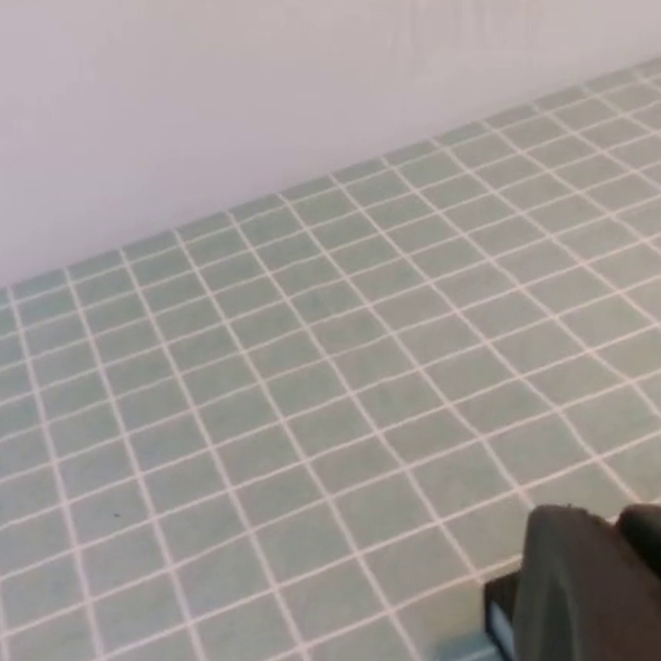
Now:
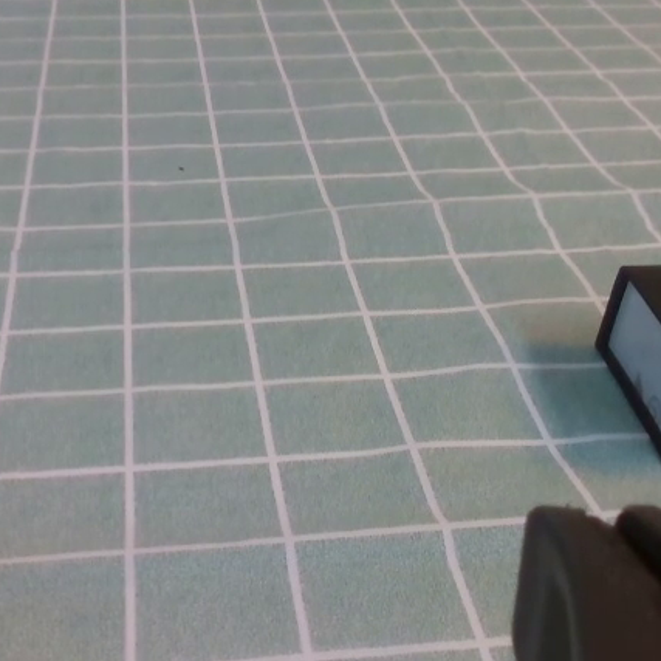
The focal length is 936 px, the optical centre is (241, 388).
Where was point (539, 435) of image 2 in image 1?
out of view
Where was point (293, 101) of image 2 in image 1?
[189, 398]
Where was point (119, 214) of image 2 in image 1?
[79, 589]
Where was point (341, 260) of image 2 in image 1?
[270, 588]
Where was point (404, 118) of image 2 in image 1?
[285, 393]
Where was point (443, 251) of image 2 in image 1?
[348, 551]
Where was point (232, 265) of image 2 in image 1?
[185, 622]
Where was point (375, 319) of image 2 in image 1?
[312, 651]
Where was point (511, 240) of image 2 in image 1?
[399, 521]
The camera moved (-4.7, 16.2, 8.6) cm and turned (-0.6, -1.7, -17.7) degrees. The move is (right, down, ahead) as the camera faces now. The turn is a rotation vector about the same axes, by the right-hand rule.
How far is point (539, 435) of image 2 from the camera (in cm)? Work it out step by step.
Same point in image 1: out of view, so can't triangulate
Estimated depth: about 33.2 cm
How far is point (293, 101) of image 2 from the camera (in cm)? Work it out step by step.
Same point in image 1: (189, 398)
Lens distortion: small
Without the rotation = (189, 398) rotated by (0.6, 1.7, 17.7) degrees = (217, 376)
Parallax in y = 376 - 101 = 275 px
Pixels from centre = 376 - 388 = -12 px
Depth = (focal length * move down - pixels from centre * move ahead) / parallax = (936 * 16.2 - (-12) * 8.6) / 275 = (15163.2 - (-103.2)) / 275 = 15266.4 / 275 = 55.5 cm
